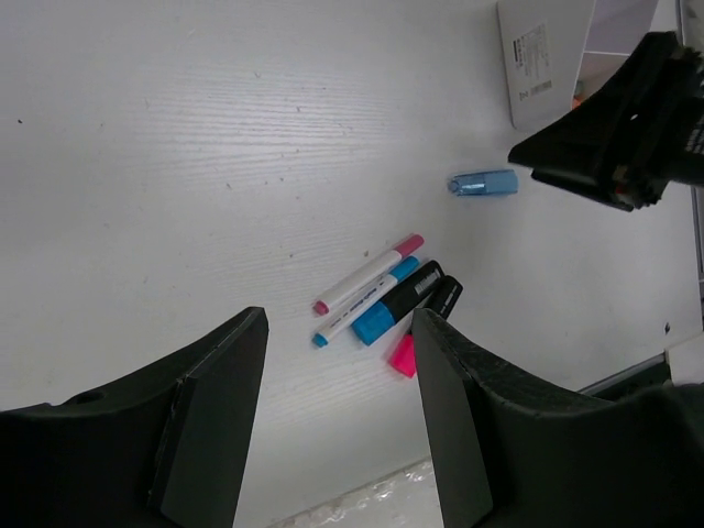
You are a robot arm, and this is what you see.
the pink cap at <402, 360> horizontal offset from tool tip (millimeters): 49 to the right
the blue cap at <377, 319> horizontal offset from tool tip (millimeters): 26 to the right
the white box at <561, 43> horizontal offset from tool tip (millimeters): 201 to the right
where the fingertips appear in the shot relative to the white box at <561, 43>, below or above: below
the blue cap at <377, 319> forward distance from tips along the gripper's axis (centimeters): 12.3
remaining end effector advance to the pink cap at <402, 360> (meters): 0.103
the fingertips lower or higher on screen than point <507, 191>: lower
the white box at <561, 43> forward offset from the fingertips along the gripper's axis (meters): 0.334
